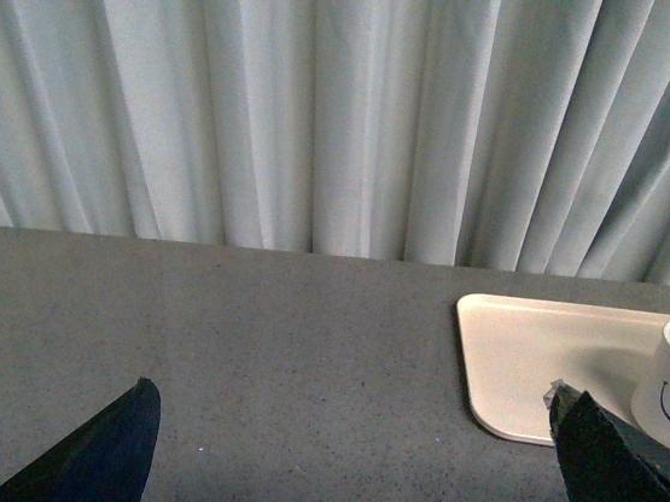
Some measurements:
For a straight-on approach to the mug at (663, 398), what lateral and vertical repositioning does the gripper need first?
(A) 0.285 m right, then 0.200 m up
(B) 0.285 m right, then 0.200 m down
(C) 0.285 m left, then 0.200 m up
(D) 0.285 m left, then 0.200 m down
(B)
In gripper-forward terms, how far away is the mug at (663, 398) from the tips?
(A) 0.113 m
(B) 0.221 m
(B)
